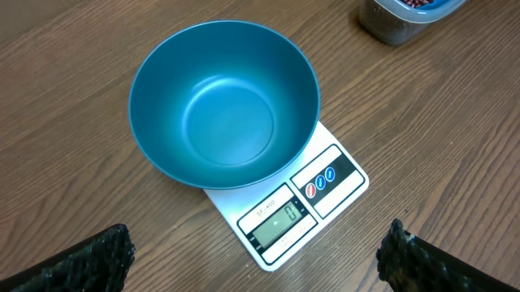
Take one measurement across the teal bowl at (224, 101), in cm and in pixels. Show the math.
Real span ≈ 16.5 cm
Opposite edges: (129, 104), (319, 104)
Span in the image = 319 - 129 = 190 px
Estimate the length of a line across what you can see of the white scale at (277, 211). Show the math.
Real span ≈ 15.0 cm
Opposite edges: (235, 233), (346, 151)
Span in the image = √((346 - 235)² + (233 - 151)²) = 138 px
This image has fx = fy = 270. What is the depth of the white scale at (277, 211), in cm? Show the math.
Distance from the camera = focal length × real span / span in the image = 270 × 15.0 / 138 = 29.3 cm
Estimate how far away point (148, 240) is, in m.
0.283
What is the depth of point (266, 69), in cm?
28.9
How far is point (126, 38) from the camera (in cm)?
37.9
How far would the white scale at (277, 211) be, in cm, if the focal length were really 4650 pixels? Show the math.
Distance from the camera = focal length × real span / span in the image = 4650 × 15.0 / 138 = 505.4 cm
